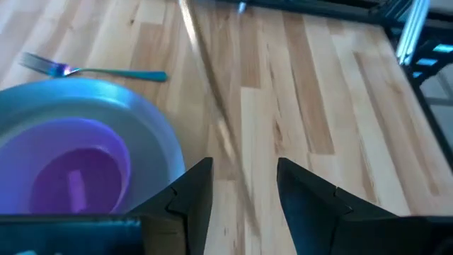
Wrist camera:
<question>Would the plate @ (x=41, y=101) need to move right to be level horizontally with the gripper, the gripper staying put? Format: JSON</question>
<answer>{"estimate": true}</answer>
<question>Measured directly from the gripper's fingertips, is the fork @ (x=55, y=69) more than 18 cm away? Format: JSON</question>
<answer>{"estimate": true}</answer>
